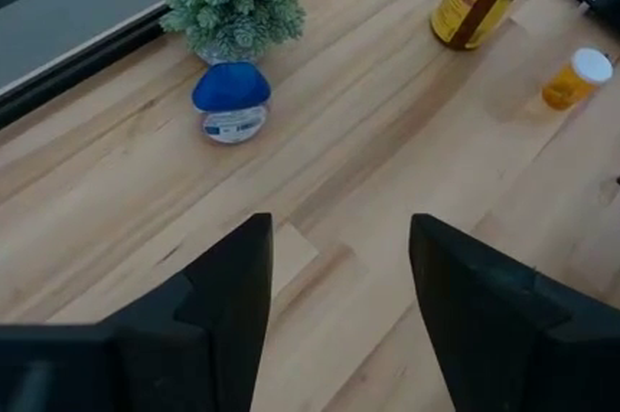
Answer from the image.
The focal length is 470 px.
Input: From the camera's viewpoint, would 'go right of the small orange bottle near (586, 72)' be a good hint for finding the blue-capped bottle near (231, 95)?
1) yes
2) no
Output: 2
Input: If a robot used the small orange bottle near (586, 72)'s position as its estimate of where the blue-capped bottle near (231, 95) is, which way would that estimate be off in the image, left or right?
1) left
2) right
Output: 2
